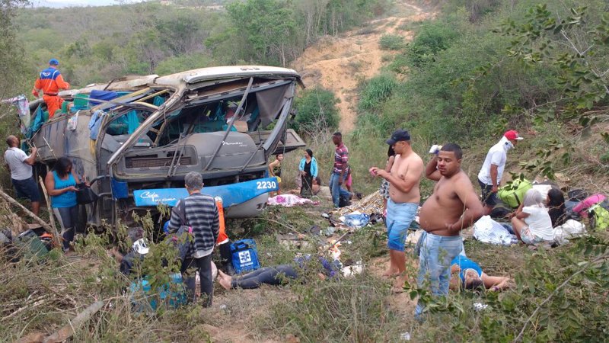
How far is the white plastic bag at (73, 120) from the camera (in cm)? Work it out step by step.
Opposite edges: (77, 111), (73, 130)
Real span ≈ 26.5 cm
Span in the image = √((77 - 73)² + (130 - 111)²) = 19 px
Focal length ≈ 560 px
Distance = focal length · real span / span in the image = 560 · 26.5 / 19 = 781.1 cm
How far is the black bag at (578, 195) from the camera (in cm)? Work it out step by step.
Opposite edges: (567, 197), (587, 193)
Real span ≈ 29.8 cm
Span in the image = √((587 - 567)² + (197 - 193)²) = 20 px
Distance = focal length · real span / span in the image = 560 · 29.8 / 20 = 834.4 cm
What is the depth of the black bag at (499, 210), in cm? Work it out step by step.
Opposite edges: (503, 203), (493, 218)
Real span ≈ 25.8 cm
Span in the image = √((503 - 493)² + (218 - 203)²) = 18 px
Distance = focal length · real span / span in the image = 560 · 25.8 / 18 = 802.7 cm
